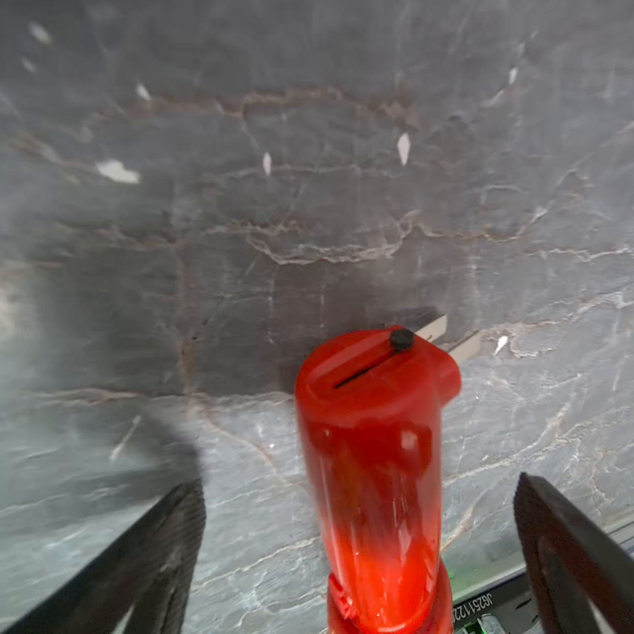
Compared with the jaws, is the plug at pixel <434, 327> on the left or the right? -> right
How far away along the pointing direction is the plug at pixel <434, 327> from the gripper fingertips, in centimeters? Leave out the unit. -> 3.4
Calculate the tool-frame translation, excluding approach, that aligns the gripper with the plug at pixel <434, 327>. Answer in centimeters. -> right by 2.3, up by 3.1
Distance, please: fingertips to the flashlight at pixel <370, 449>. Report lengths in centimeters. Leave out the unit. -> 2.9
